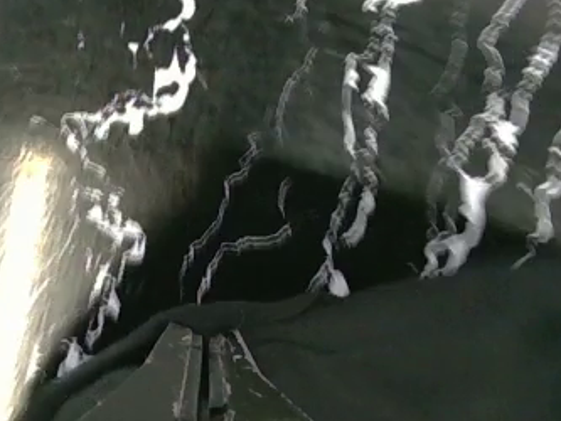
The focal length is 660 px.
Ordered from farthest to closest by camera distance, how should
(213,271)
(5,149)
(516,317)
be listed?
(516,317) → (213,271) → (5,149)

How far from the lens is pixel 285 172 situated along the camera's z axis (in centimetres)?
30.2

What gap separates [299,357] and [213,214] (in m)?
0.08

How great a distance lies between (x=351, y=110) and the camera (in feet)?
0.99

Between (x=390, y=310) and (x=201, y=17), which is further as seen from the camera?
(x=390, y=310)

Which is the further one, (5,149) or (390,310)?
(390,310)

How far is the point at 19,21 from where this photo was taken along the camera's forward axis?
0.27 meters

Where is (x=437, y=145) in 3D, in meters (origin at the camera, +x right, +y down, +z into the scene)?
(0.071, -0.030, 0.312)

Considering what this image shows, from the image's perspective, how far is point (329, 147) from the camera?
303 millimetres

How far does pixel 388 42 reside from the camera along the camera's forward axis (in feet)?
0.98

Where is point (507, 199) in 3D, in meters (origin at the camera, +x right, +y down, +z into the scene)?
(0.107, -0.005, 0.323)

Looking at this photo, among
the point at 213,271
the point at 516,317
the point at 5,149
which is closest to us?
the point at 5,149

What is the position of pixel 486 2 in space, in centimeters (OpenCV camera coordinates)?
(9.0, -9.2, 30.4)

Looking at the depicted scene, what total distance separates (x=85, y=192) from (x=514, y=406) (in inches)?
9.30

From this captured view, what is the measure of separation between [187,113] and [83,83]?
1.84 inches

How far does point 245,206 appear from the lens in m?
0.30

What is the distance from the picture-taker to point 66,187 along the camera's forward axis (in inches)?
11.25

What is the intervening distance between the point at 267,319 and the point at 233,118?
0.10 meters

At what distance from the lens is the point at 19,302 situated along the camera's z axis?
0.954 feet

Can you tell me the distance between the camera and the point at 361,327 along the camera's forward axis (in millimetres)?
318

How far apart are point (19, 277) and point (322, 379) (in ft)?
0.49

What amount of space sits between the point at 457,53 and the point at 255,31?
3.62 inches
